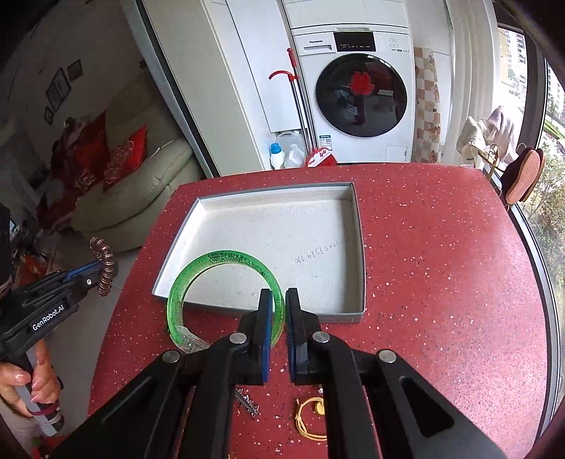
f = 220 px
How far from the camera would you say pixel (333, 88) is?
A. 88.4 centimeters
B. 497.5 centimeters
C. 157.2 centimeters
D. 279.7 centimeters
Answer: A. 88.4 centimeters
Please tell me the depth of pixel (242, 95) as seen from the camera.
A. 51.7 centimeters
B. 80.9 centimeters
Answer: B. 80.9 centimeters
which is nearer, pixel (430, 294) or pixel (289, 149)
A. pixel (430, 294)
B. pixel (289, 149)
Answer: A. pixel (430, 294)
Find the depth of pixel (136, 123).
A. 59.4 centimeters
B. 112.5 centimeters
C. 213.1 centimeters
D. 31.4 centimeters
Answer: B. 112.5 centimeters
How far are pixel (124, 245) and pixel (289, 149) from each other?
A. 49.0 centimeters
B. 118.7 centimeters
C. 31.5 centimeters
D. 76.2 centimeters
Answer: B. 118.7 centimeters
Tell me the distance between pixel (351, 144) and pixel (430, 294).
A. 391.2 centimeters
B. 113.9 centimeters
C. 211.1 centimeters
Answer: B. 113.9 centimeters
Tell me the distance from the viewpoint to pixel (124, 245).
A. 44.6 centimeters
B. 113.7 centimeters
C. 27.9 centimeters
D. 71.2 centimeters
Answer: B. 113.7 centimeters
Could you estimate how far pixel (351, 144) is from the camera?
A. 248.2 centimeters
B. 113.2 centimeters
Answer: B. 113.2 centimeters
